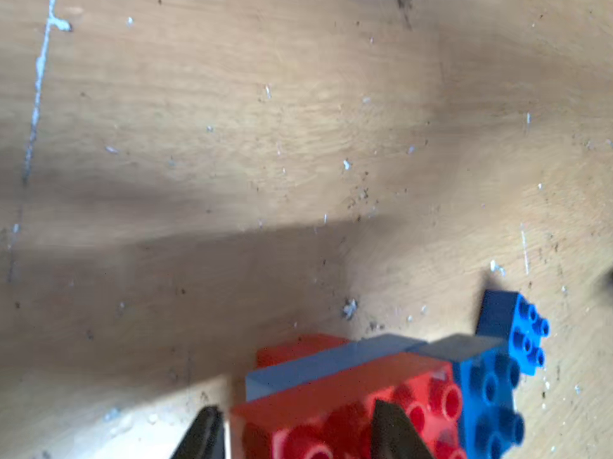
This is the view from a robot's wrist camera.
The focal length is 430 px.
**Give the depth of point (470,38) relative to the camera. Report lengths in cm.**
Roughly 25.7 centimetres.

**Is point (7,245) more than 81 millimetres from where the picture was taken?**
Yes.

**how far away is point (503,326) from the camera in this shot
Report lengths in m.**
0.237 metres, roughly.

